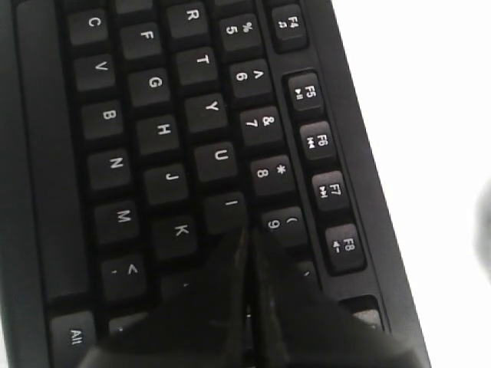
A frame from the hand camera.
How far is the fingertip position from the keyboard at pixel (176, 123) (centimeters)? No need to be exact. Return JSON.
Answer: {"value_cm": 6}
